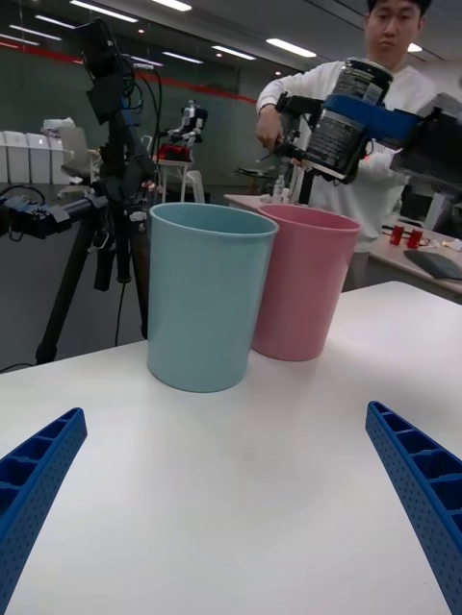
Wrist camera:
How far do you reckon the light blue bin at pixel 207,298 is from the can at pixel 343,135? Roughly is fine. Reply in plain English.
Measured in 3D, the distance from the light blue bin at pixel 207,298 to the can at pixel 343,135 is 10 inches.
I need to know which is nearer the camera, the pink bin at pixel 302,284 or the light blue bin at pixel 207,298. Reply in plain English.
Of the pink bin at pixel 302,284 and the light blue bin at pixel 207,298, nearest the camera position is the light blue bin.
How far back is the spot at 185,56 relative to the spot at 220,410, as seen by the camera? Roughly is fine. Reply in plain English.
The distance from the camera to the spot at 185,56 minus the distance to the spot at 220,410 comes out to 173 inches.
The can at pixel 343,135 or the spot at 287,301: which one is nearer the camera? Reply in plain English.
Of the spot at 287,301 and the can at pixel 343,135, the one nearer the lens is the can at pixel 343,135.
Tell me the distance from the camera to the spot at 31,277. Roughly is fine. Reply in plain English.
The z-distance from the camera to the spot at 31,277 is 97 inches.
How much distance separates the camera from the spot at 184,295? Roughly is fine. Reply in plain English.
In camera coordinates, the spot at 184,295 has a depth of 17 inches.
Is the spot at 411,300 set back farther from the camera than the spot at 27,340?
No.
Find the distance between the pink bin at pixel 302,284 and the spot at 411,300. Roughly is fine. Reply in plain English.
The distance of the pink bin at pixel 302,284 from the spot at 411,300 is about 22 inches.
